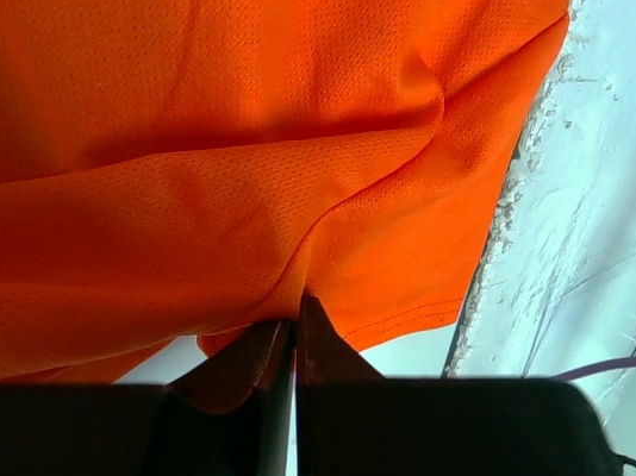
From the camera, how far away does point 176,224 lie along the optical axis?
0.115 m

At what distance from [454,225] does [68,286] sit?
0.466 feet

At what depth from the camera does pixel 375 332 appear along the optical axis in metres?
0.194

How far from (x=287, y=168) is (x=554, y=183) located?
195 millimetres

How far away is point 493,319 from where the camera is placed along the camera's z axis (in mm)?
284

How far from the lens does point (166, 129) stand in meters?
0.112

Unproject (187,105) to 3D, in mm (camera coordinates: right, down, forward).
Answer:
(-31, -32, 112)

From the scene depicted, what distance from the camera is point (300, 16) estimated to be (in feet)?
0.394

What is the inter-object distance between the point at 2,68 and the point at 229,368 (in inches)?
2.81

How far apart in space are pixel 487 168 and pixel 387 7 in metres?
0.069

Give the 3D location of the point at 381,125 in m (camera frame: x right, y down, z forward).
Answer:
(0.019, -0.034, 0.144)

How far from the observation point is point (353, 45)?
0.128 metres

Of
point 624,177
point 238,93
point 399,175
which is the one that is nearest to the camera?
point 238,93

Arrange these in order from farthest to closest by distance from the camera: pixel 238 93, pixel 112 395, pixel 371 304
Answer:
pixel 371 304 > pixel 238 93 > pixel 112 395

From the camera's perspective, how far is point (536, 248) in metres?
0.281

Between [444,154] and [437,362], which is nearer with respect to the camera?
[444,154]

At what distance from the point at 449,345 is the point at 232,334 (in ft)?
0.555

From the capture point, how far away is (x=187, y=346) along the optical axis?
0.145 metres

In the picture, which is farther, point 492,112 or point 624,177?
point 624,177

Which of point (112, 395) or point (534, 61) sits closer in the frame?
point (112, 395)

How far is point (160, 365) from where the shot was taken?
0.142 metres

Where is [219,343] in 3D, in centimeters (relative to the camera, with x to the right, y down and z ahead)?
(-2.9, 3.2, 13.8)

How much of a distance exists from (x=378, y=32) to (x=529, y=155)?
13.2 centimetres
